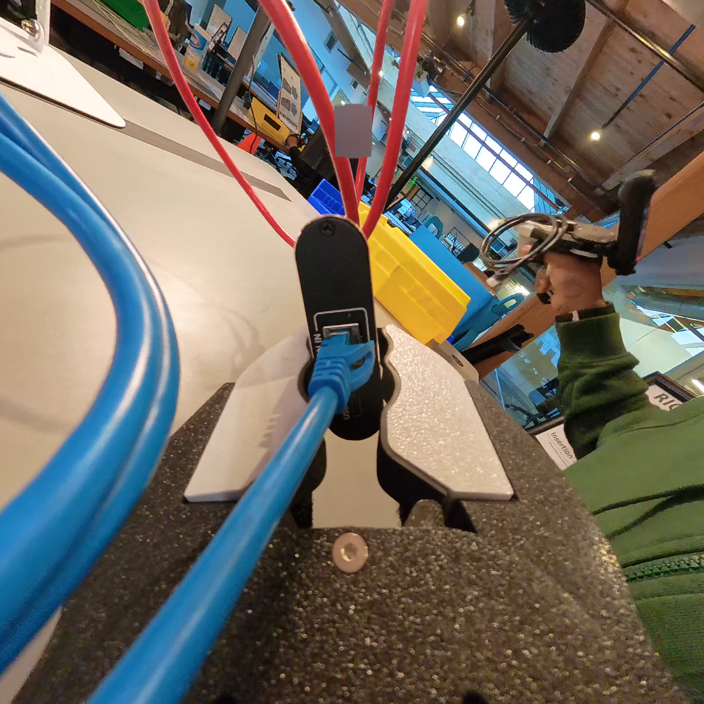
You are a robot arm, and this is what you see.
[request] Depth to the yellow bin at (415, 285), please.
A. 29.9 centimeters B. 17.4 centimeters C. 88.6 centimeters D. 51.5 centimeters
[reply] D.
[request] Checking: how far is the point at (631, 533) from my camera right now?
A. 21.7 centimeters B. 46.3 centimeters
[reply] A.
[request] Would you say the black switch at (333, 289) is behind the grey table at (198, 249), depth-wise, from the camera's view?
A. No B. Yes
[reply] A.
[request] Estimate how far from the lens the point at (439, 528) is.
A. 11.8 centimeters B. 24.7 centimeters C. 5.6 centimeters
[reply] C.
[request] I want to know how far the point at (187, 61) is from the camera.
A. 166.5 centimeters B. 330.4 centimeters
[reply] A.
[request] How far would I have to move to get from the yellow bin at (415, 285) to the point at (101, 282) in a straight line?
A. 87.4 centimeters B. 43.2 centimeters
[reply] B.
